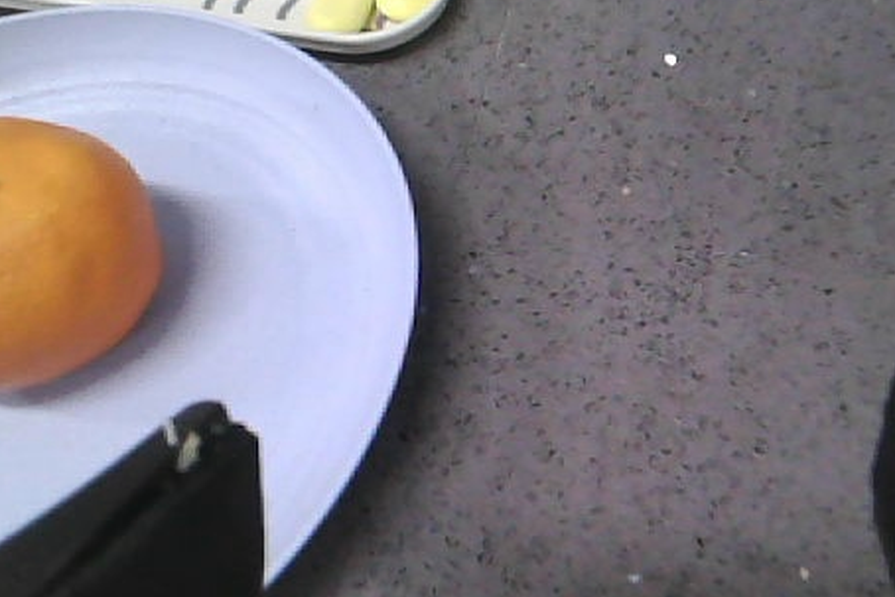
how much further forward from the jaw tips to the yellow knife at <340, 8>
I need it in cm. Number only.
25.7
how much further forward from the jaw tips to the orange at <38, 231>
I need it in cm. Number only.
12.4
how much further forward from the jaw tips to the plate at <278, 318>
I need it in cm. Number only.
15.6
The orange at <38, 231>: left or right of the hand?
left
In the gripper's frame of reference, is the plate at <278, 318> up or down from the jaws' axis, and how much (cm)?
down 6.2
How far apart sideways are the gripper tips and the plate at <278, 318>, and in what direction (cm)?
left 8.1
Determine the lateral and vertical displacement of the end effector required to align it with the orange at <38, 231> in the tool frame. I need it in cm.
left 12.8, down 2.2
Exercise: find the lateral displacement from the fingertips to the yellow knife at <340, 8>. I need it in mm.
left 78
